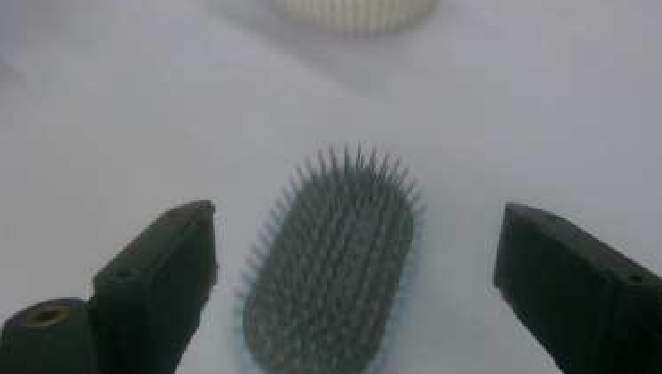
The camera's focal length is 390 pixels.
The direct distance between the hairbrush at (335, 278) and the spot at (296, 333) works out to 3.2 cm.
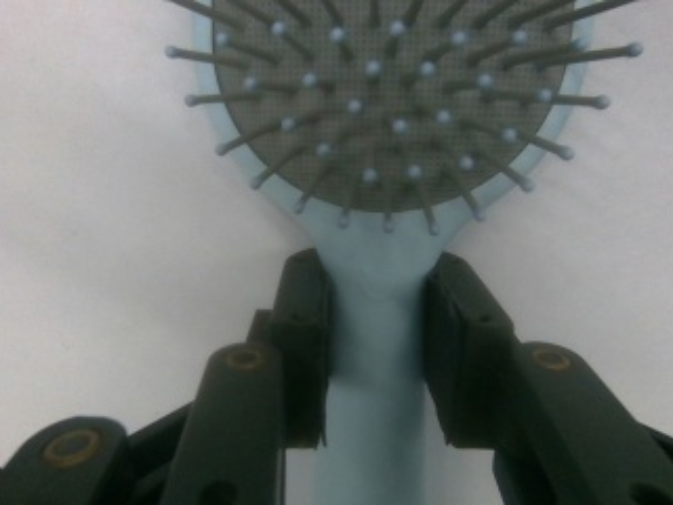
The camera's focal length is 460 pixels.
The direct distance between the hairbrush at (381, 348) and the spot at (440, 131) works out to 4.0 cm.
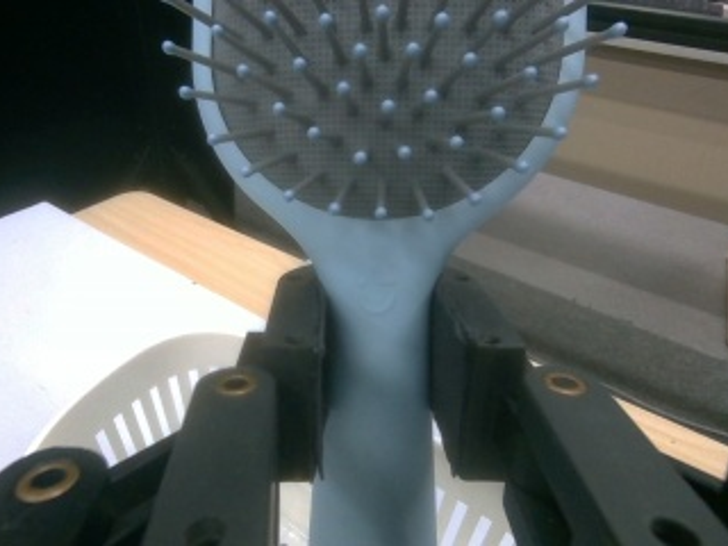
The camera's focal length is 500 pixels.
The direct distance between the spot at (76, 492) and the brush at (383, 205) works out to 6.0 cm.
